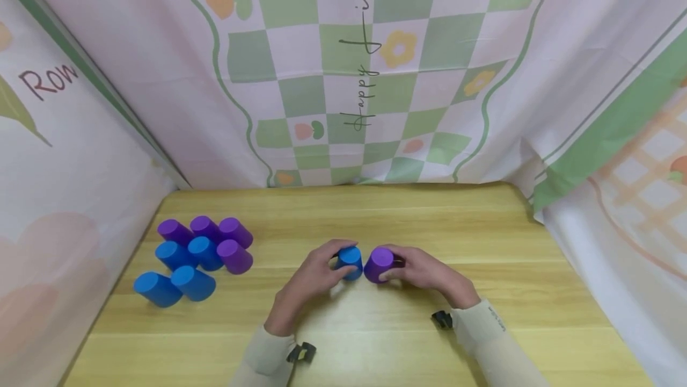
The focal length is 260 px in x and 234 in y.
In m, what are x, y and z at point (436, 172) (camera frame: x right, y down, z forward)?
(0.269, -0.060, 0.652)

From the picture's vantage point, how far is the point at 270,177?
2.385ft

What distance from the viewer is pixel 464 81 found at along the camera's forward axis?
0.470m

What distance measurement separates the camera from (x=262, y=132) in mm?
573

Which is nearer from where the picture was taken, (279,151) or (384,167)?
(279,151)

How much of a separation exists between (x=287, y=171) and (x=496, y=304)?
0.577m

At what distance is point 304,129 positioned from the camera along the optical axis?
569 mm

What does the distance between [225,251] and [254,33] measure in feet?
1.445

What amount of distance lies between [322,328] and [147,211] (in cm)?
54.6

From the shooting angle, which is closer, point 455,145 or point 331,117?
point 455,145

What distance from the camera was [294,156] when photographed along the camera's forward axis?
2.079 feet

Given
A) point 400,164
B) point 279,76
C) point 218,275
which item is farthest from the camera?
point 400,164

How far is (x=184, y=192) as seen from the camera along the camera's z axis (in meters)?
0.770

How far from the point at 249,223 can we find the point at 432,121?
52.2 cm

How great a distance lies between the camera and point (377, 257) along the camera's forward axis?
1.650 ft

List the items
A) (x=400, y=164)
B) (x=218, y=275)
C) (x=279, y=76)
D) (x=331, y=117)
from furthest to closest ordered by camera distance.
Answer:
(x=331, y=117), (x=400, y=164), (x=218, y=275), (x=279, y=76)

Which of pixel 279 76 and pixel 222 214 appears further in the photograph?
pixel 222 214

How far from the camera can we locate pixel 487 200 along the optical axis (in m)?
0.693

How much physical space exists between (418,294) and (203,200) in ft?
2.046

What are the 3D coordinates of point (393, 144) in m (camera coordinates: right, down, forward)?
(0.150, -0.131, 0.616)

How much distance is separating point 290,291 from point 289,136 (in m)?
0.360

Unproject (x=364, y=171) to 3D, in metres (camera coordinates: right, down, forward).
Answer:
(0.095, -0.070, 0.719)

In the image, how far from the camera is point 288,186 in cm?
77.0
